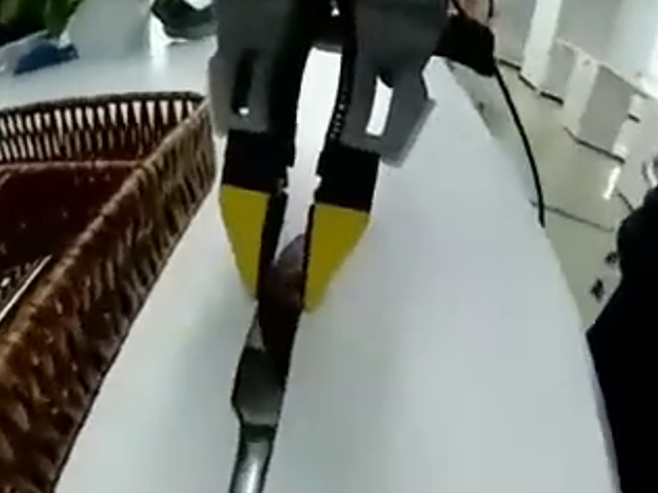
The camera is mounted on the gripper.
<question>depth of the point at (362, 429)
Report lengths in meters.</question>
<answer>0.173 m</answer>
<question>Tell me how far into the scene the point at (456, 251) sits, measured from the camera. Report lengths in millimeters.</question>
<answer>302 mm</answer>
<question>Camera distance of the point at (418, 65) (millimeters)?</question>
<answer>166 mm</answer>
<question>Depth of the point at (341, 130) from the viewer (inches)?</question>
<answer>7.3 in</answer>
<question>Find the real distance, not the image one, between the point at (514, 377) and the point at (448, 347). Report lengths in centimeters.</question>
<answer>4.1 cm</answer>
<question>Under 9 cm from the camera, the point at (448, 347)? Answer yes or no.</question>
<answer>no</answer>
